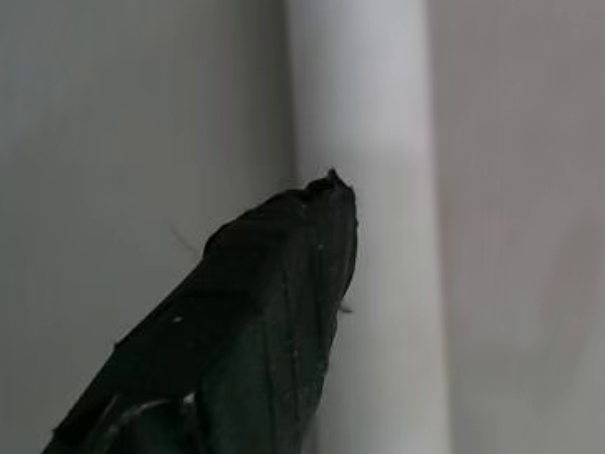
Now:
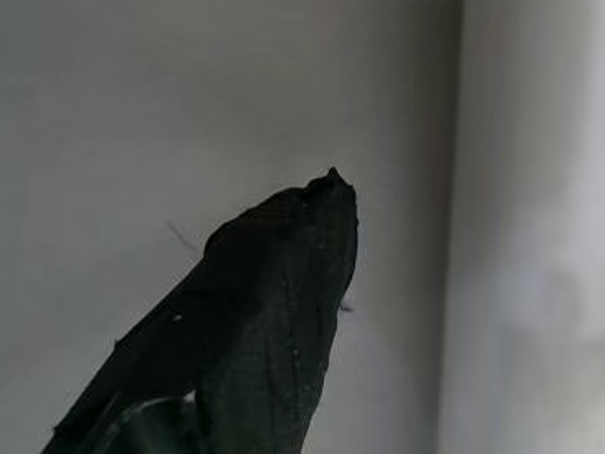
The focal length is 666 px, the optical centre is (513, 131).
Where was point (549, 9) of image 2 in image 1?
hidden
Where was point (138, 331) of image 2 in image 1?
on the gripper
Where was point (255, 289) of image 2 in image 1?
on the gripper
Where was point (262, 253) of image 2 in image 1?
on the gripper
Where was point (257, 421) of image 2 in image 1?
on the gripper
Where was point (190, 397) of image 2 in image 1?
on the gripper
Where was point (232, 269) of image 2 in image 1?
on the gripper
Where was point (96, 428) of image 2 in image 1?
on the gripper
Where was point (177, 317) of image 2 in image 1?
on the gripper
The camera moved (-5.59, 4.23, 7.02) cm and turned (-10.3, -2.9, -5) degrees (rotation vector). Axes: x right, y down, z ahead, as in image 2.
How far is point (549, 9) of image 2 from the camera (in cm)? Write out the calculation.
In image 1: hidden, so can't triangulate
Depth ≈ 10.4 cm
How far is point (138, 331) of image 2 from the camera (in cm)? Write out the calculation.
In image 1: it moves with the camera, so can't triangulate
Depth ≈ 6.6 cm
